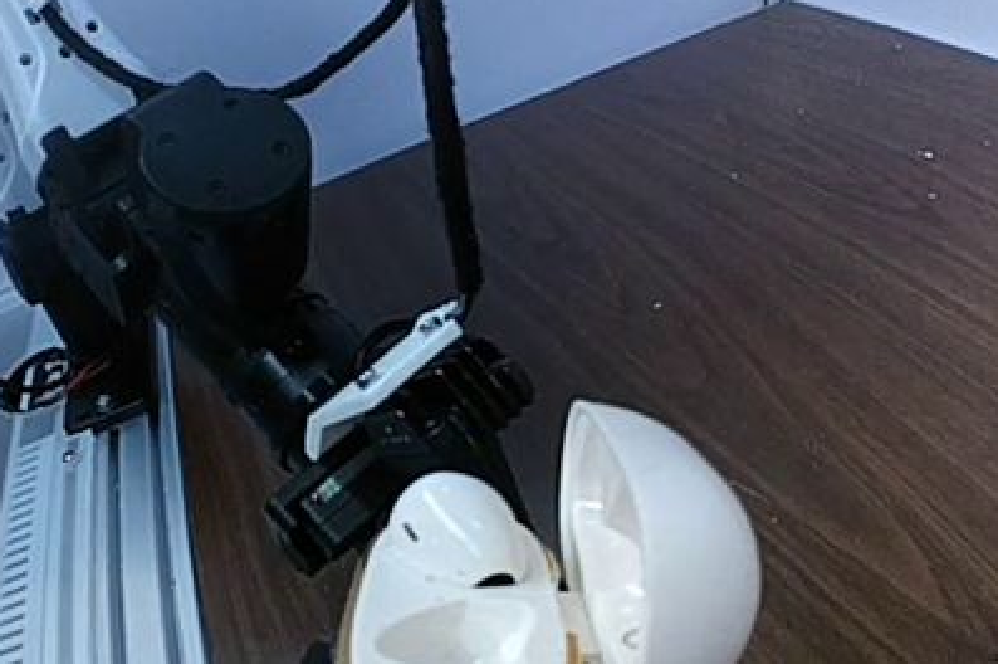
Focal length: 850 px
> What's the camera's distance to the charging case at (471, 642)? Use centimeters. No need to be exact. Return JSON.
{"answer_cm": 8}
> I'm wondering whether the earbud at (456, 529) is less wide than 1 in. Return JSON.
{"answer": true}
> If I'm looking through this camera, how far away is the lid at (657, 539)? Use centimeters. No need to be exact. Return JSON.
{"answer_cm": 7}
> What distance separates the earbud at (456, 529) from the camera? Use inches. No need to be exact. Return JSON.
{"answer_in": 4}
